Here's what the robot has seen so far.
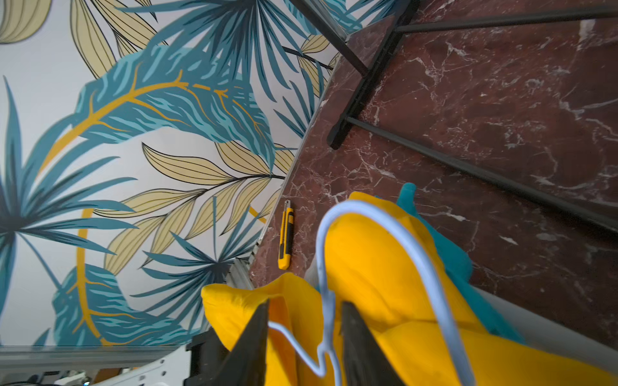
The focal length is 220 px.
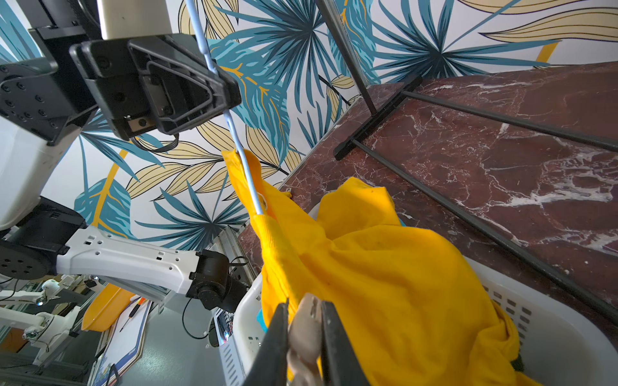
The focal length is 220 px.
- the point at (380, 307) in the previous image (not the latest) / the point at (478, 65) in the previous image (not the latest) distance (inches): 14
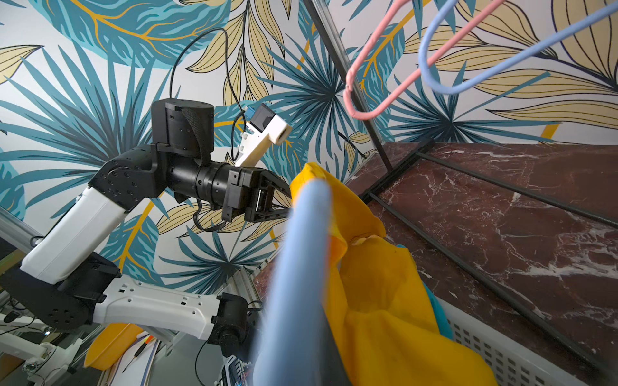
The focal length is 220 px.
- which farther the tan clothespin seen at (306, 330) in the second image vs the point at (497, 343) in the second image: point at (497, 343) in the second image
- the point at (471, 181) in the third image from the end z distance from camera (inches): 11
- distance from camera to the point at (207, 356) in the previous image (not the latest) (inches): 19
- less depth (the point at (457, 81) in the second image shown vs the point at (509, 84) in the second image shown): point at (509, 84) in the second image shown
